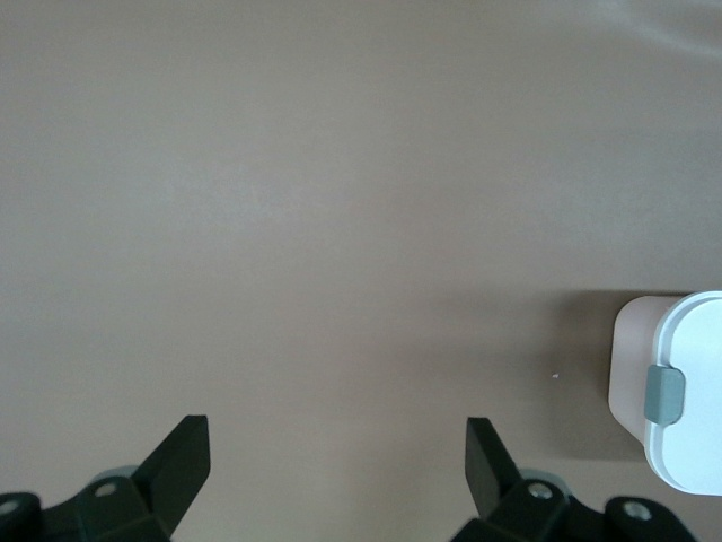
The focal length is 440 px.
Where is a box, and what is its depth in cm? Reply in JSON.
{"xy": [677, 385], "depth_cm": 48.1}
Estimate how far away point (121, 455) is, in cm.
65.5
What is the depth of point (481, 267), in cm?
62.7
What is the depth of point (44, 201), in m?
0.626
